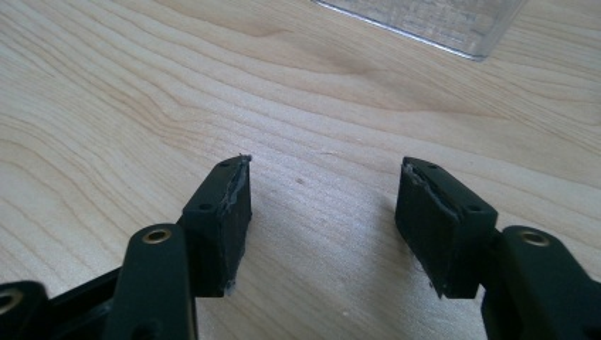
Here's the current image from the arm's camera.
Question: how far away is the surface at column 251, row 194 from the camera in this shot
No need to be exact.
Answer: 112 millimetres

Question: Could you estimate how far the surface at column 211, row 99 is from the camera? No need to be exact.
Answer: 134 millimetres

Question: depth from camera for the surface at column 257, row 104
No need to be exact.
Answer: 133 millimetres

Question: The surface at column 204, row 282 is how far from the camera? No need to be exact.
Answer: 71 millimetres

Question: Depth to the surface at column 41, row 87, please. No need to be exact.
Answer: 138 millimetres

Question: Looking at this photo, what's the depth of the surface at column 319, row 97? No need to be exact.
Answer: 135 millimetres

